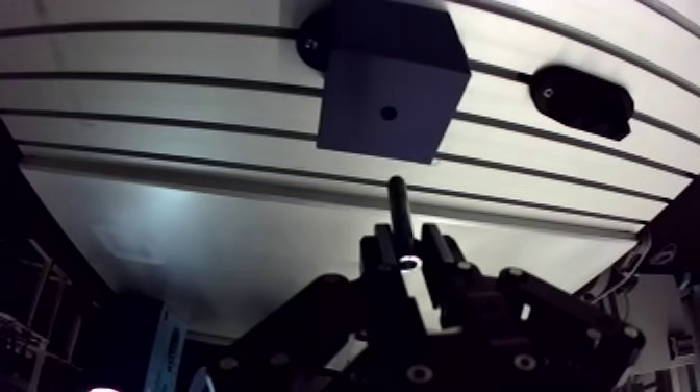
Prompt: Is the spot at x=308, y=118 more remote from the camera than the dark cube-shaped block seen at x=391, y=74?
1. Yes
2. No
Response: 1

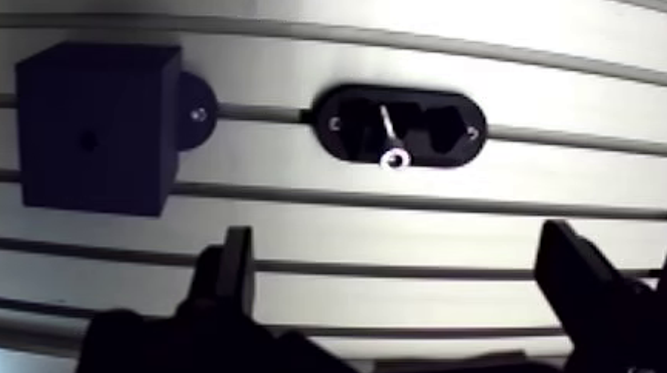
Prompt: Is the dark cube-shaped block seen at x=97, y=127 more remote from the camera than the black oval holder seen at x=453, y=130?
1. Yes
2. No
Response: 2

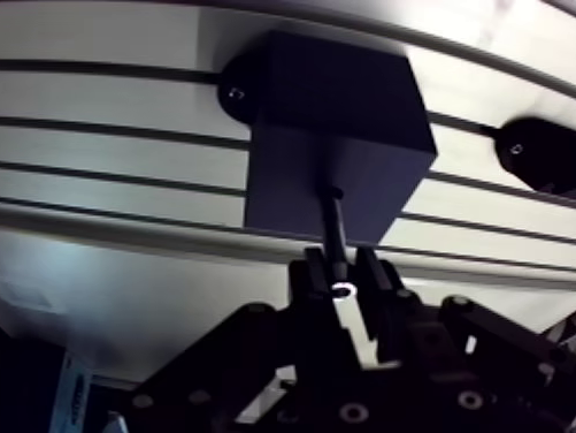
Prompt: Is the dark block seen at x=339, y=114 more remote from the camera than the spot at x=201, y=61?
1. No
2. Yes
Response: 1

